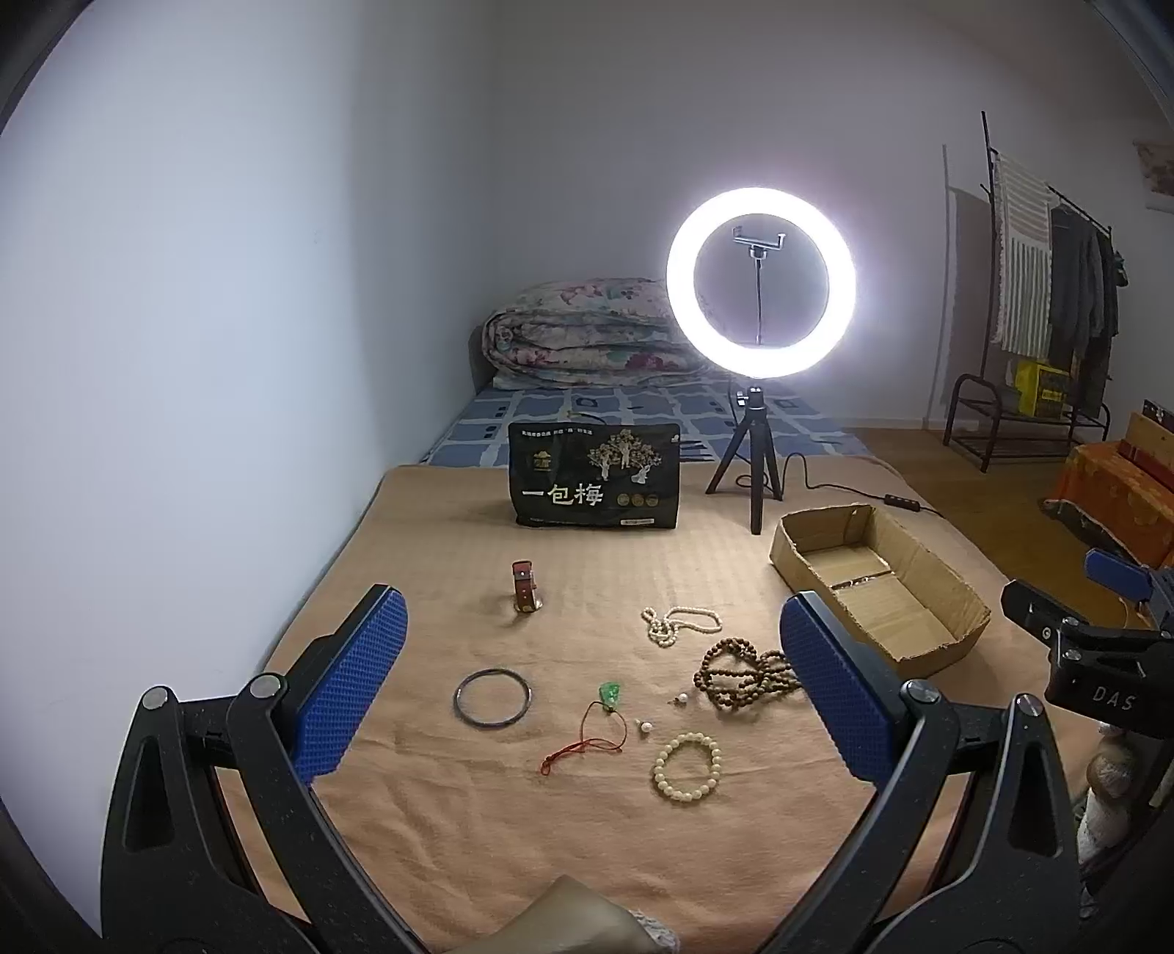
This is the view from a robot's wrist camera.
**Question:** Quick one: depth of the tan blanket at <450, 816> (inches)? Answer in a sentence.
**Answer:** The tan blanket at <450, 816> appears at a camera distance of 10 in.

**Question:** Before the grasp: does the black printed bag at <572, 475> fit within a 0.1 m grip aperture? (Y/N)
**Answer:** N.

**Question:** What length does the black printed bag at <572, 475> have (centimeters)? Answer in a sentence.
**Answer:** The maximum extent of the black printed bag at <572, 475> is roughly 23 cm.

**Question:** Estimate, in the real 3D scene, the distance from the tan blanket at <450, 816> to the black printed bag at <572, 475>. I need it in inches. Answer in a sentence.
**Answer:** The estimated distance from the black printed bag at <572, 475> to the tan blanket at <450, 816> is 18 in.

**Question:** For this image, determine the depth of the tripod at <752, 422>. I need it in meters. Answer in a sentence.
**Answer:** Measured from the camera, the tripod at <752, 422> is 0.62 m away.

